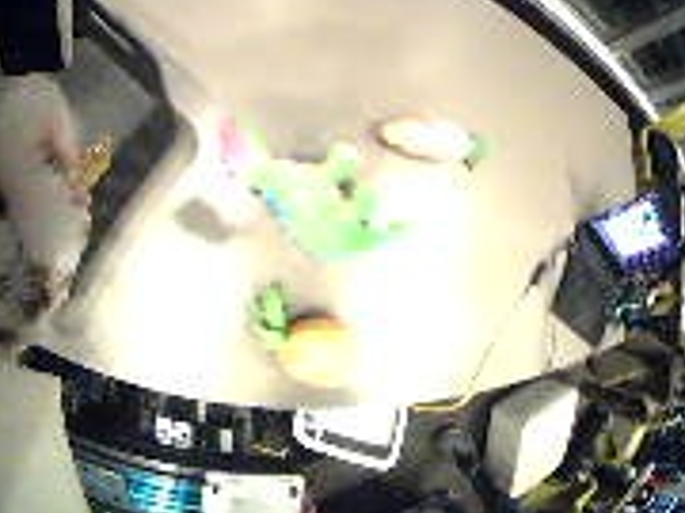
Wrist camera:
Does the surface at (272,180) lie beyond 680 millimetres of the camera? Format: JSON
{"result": false}
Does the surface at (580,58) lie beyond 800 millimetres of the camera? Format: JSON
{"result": true}
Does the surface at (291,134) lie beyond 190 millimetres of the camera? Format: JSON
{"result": true}
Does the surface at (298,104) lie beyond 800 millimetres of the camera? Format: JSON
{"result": false}
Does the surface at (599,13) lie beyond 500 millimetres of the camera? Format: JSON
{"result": true}
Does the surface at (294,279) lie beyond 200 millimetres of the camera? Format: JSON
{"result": true}
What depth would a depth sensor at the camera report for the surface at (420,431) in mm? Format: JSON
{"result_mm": 1306}
